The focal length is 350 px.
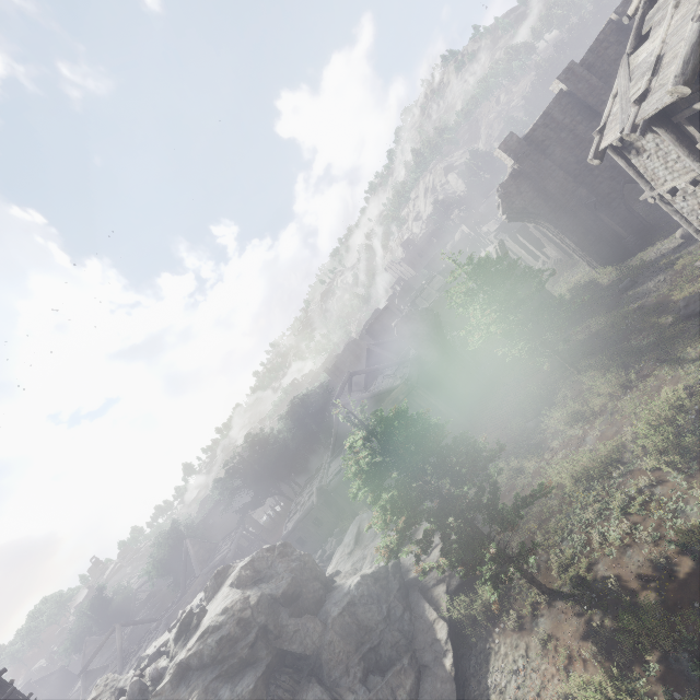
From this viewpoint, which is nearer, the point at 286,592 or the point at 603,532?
the point at 603,532

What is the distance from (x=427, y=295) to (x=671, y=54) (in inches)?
1893

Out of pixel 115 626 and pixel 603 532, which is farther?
pixel 115 626

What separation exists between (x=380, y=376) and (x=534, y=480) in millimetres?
13666

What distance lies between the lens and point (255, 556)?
48.3 ft

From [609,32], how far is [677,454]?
26490 millimetres

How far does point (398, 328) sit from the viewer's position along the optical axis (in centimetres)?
2600

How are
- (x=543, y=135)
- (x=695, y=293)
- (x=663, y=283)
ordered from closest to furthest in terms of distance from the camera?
1. (x=695, y=293)
2. (x=663, y=283)
3. (x=543, y=135)

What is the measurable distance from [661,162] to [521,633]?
54.3ft

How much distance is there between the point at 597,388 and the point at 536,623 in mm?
9615

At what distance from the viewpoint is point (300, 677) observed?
37.4ft

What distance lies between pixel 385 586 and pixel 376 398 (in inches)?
485

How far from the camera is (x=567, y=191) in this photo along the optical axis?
23766 millimetres

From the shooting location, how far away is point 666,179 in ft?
43.2

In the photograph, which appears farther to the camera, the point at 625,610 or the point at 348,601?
the point at 348,601

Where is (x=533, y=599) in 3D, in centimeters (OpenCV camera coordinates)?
(545, 744, 1041)

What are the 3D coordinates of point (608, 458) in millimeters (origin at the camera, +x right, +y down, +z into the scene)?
(8909, 3748, 12055)

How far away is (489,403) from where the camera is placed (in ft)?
79.4

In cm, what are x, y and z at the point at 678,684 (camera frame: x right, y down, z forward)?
(635, 645, 676)

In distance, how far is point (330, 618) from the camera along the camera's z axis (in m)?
12.5

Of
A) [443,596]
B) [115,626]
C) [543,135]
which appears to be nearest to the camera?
[443,596]

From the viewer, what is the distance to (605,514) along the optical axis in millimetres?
10688

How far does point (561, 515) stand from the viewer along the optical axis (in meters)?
12.0
